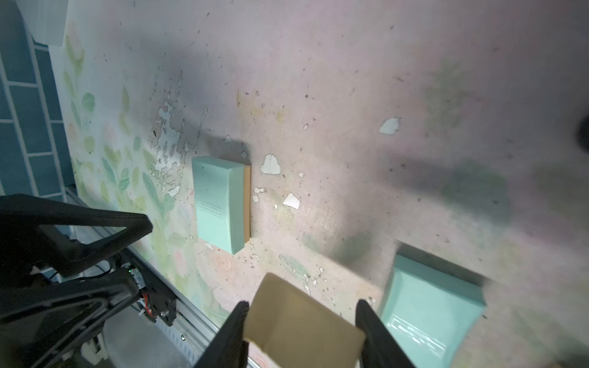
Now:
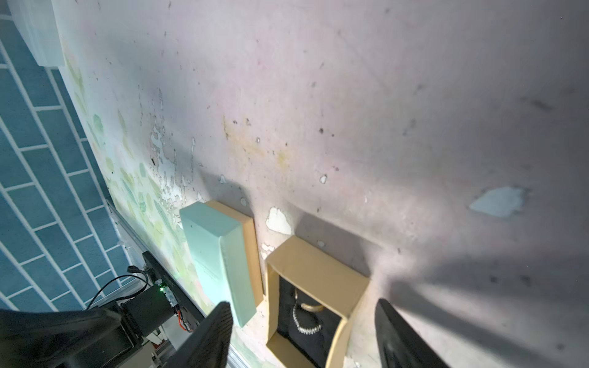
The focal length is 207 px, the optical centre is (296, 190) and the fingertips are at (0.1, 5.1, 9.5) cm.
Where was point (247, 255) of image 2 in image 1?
[243, 196]
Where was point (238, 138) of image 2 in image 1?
[247, 105]
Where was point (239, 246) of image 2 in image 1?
[240, 182]
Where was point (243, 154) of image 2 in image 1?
[250, 116]
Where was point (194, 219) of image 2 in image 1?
[205, 161]
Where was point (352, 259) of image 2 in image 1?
[320, 181]
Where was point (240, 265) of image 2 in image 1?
[238, 199]
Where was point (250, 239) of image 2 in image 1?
[247, 183]
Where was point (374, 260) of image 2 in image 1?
[334, 177]
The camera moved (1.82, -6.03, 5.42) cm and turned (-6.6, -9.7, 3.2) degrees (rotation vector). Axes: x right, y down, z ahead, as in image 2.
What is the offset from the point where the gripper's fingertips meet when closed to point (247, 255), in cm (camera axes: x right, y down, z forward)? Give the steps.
Match in image 1: (243, 196)
Lens distortion: small
With the camera's turn undone = (243, 196) rotated by (6.6, 9.7, -3.2) degrees = (279, 174)
Disparity in y = 174 − 255 = -81 px
Pixels from centre = 174 − 190 = -16 px
Depth = (focal length × move down − pixels from centre × move ahead) / disparity = (207 × (-6.03) − (-16) × 5.42) / (-81) = (-1248.21 − (-86.72)) / (-81) = -1161.49 / (-81) = 14.3 cm
Right of the camera ≈ -3.4 cm
Down from the camera ≈ 4.2 cm
Offset = (right, down, depth) − fingertips = (-3.4, 4.2, 14.3) − (0.1, 5.1, 9.5) = (-3.5, -0.9, 4.8) cm
Is that point where the fingertips would close? no
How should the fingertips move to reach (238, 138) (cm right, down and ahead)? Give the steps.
Match in image 1: (247, 105)
Lens distortion: small
With the camera's turn undone = (247, 105) rotated by (6.6, 9.7, -3.2) degrees = (276, 81)
Disparity in y = 81 − 138 = -57 px
Pixels from centre = 81 − 190 = -109 px
Depth = (focal length × move down − pixels from centre × move ahead) / disparity = (207 × (-6.03) − (-109) × 5.42) / (-57) = (-1248.21 − (-590.78)) / (-57) = -657.43 / (-57) = 11.5 cm
Right of the camera ≈ -3.3 cm
Down from the camera ≈ -2.7 cm
Offset = (right, down, depth) − fingertips = (-3.3, -2.7, 11.5) − (0.1, 5.1, 9.5) = (-3.4, -7.8, 2.0) cm
Is that point where the fingertips would close? no
